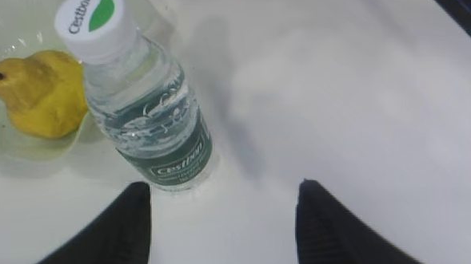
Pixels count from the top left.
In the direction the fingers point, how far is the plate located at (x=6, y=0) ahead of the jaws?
About 301mm
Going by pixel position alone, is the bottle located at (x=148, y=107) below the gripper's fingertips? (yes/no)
No
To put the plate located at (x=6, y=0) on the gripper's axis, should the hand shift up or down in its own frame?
Up
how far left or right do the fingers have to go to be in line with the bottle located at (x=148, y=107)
38mm to the left
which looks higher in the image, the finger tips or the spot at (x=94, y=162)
The spot at (x=94, y=162)
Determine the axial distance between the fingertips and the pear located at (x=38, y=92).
About 184mm
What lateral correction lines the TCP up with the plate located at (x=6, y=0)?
211mm to the left
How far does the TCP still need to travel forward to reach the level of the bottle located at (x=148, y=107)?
About 92mm
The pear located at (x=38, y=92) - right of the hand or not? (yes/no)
No
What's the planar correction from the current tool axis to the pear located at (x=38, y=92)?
139mm to the left; 26mm down
